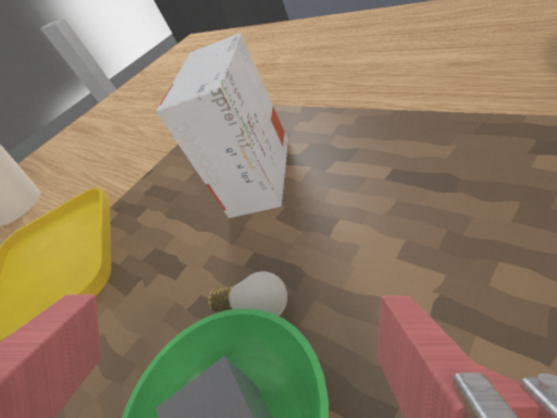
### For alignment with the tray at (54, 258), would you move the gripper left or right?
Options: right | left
left

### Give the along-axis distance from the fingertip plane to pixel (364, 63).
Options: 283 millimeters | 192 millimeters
283 millimeters

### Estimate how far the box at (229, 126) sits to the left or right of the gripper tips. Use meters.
0.015 meters left.

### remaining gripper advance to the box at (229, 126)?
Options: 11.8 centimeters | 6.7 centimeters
11.8 centimeters

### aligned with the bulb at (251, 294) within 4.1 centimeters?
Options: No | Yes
Yes

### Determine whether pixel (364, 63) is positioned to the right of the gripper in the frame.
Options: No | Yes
Yes

